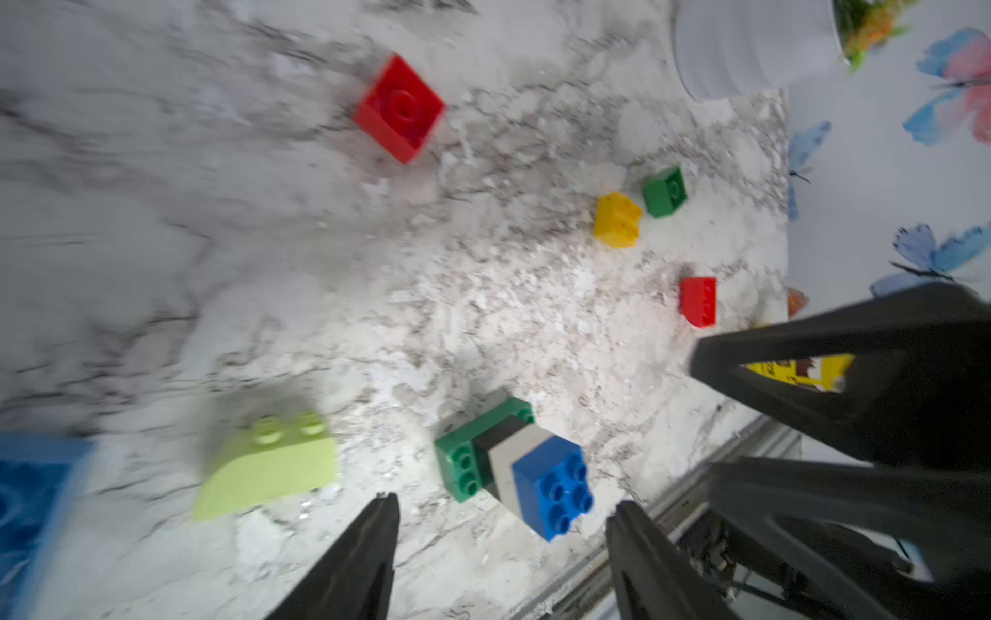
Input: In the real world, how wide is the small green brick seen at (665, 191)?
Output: 4.1 centimetres.
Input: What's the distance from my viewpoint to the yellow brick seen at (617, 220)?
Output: 26.8 centimetres.
